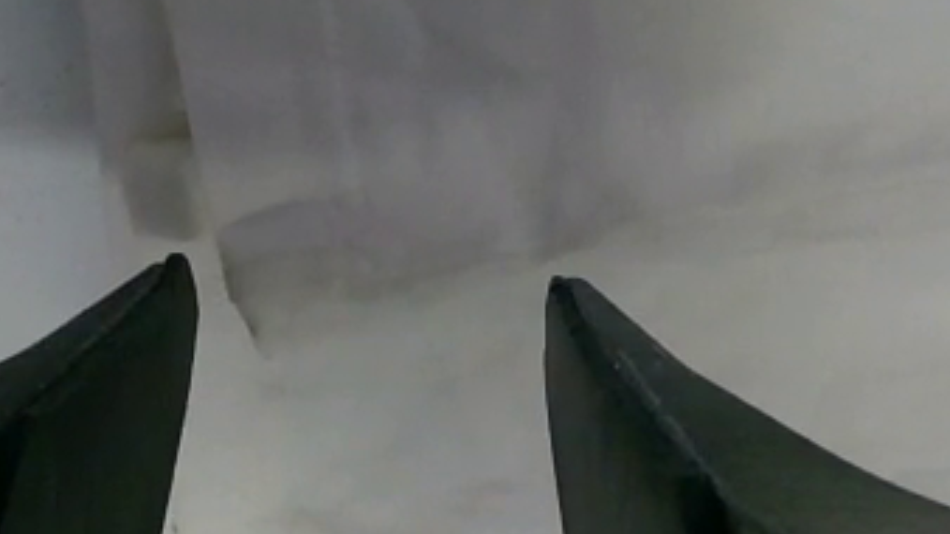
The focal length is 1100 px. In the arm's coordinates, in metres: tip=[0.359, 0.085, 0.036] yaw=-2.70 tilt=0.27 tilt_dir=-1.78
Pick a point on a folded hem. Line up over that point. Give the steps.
Folded hem: pixel (361, 229)
Spot straight below the gripper: (348, 181)
Offset right in the picture ~ 0.002 m
Offset up in the picture ~ -0.011 m
Picture right, in the arm's axes = (cos(yaw), sin(yaw)) = (cos(-2.70), sin(-2.70)) = (-0.904, -0.427)
Picture up, in the arm's axes = (-sin(yaw), cos(yaw)) = (0.427, -0.904)
Move = offset right * picture right + offset up * picture up = 0.002 * (-0.904, -0.427) + (-0.011) * (0.427, -0.904) = (-0.007, 0.009) m
Target = tip + move = (0.359, 0.085) + (-0.007, 0.009) = (0.352, 0.094) m
Length of the move = sqrt((-0.007)**2 + 0.009**2) = 0.011 m
Lined up before the move (within 0.02 m)? 0.011 < 0.02, so yes
